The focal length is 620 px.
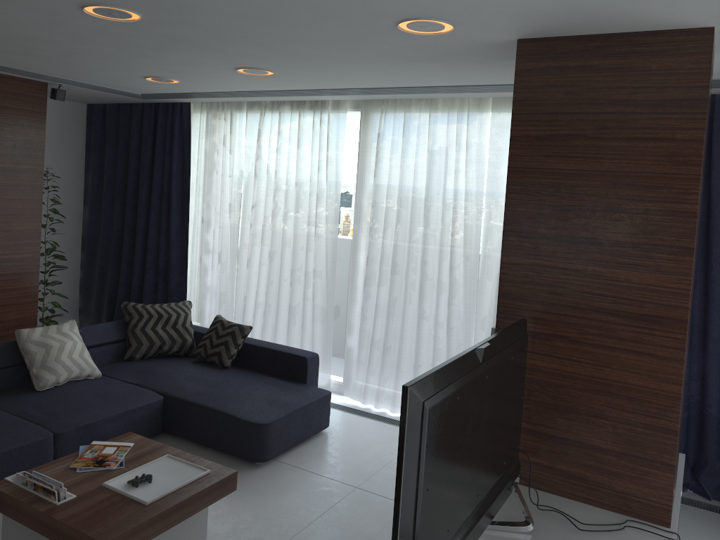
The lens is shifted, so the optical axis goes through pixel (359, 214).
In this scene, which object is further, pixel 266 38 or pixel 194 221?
pixel 194 221

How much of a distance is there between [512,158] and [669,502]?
62.3 inches

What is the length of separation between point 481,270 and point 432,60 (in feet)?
6.10

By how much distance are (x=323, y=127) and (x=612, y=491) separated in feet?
12.0

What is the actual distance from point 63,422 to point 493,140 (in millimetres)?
3440

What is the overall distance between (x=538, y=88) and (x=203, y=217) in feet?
13.4

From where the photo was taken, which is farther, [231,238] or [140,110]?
[140,110]

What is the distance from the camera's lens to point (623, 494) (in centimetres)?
265

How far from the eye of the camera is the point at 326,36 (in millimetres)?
3066

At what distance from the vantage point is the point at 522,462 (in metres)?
2.86

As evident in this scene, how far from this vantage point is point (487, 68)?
3566mm

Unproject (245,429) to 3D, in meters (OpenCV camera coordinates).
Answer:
(-0.74, 1.38, 3.98)

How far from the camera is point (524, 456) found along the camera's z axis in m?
2.85

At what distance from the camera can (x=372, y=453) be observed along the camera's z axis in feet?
14.1

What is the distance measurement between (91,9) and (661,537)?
3316mm

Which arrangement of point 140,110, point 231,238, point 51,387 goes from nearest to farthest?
point 51,387
point 231,238
point 140,110

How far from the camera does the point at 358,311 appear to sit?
526 centimetres

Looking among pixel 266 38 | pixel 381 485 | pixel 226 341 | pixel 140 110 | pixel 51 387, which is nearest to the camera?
pixel 266 38

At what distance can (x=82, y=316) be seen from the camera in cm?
697

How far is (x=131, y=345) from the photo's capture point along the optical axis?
4994mm

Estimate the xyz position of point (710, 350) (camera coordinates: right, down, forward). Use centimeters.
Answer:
(220, 85, 390)

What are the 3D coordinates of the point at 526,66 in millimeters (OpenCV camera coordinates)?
(764, -678, 2842)

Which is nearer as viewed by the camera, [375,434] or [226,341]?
[375,434]
